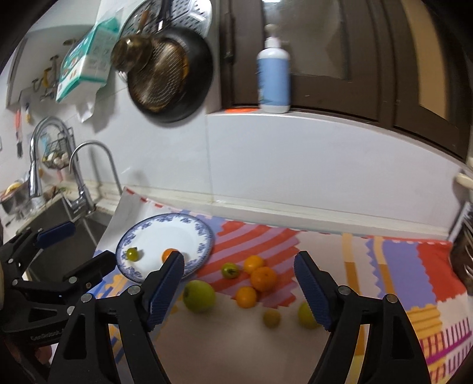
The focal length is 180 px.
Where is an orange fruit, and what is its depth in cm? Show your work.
Position in the image: (263, 278)
Opposite edges: (254, 288), (273, 269)
Size in the image = sqrt((273 - 254)^2 + (288 - 269)^2) = 27 px
Physical size ≈ 4.1 cm
Depth = focal length * physical size / size in the image = 180 * 4.1 / 27 = 27.3 cm
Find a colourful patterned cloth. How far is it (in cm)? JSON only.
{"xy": [378, 275], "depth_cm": 26.7}
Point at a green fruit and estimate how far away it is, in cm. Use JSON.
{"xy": [199, 294], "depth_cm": 23.1}
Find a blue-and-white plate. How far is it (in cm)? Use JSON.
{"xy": [183, 232], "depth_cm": 40.6}
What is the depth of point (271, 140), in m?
0.331
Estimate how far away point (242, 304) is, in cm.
24.2
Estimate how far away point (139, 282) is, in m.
0.268
